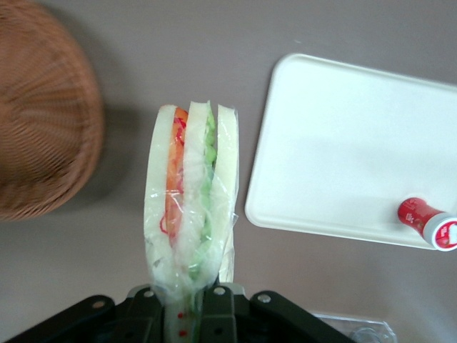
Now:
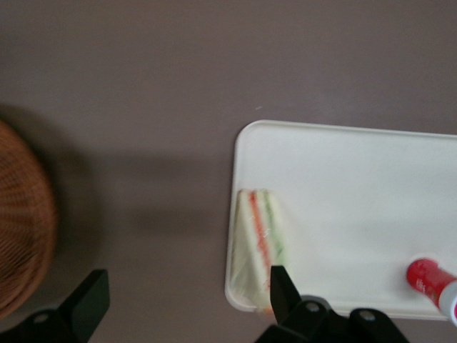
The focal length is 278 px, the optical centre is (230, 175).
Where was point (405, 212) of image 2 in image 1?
[409, 156]
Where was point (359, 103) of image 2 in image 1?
[390, 48]
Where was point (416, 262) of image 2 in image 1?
[409, 200]
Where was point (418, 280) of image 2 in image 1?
[408, 214]
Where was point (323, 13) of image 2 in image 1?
out of view
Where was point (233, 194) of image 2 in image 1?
[262, 122]
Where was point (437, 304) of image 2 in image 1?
[421, 232]
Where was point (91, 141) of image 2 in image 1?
[134, 55]
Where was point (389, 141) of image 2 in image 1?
[409, 88]
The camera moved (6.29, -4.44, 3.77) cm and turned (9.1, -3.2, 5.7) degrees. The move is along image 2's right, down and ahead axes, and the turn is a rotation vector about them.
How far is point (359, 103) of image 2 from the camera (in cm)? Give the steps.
In image 1: (390, 48)
Lens distortion: small
With the camera's turn undone = (390, 48) rotated by (-9.1, 3.2, -5.7) degrees = (390, 80)
Disparity in x = 390 - 359 = 31 px
Pixels from centre = 390 - 230 = 160 px
Depth = (focal length · move right - pixels from centre · move ahead) / disparity = (278 · 6.29 - 160 · 3.77) / 31 = (1748.62 - 603.2) / 31 = 1145.42 / 31 = 36.9 cm
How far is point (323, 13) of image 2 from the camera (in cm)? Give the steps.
In image 1: out of view, so can't triangulate
Depth ≈ 35.3 cm
